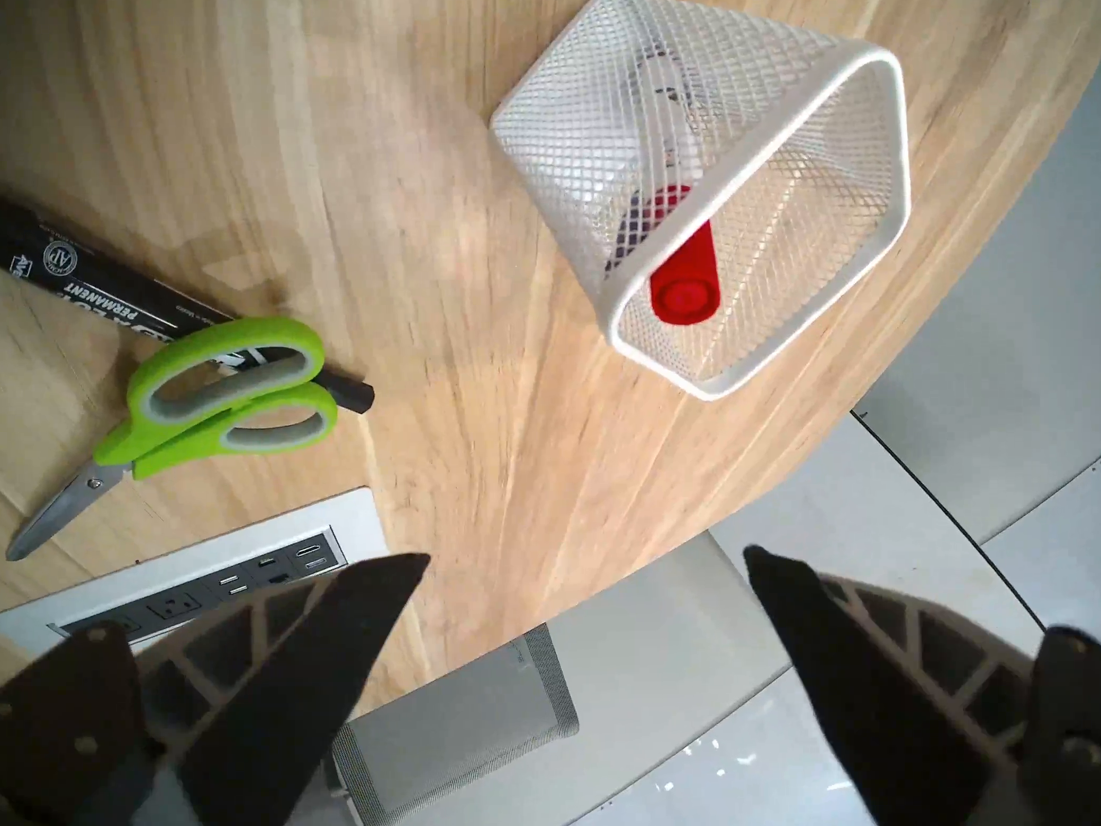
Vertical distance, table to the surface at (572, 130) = 4.5 cm
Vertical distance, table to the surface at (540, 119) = 2.8 cm
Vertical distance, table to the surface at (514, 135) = 2.1 cm
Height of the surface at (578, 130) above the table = 4.7 cm
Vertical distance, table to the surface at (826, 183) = 8.2 cm
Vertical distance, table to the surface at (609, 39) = 2.2 cm
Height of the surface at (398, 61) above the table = 0.0 cm
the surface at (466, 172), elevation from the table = 0.0 cm
